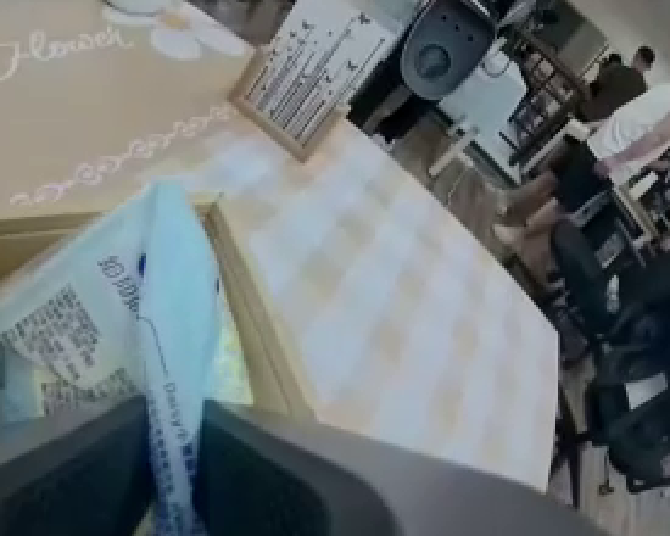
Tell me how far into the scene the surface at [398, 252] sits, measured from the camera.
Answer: 0.366 meters
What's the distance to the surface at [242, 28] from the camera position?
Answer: 2.320 meters
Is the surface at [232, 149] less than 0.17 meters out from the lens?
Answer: No
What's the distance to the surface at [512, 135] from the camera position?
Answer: 3.599 meters
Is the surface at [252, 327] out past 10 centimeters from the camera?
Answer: Yes
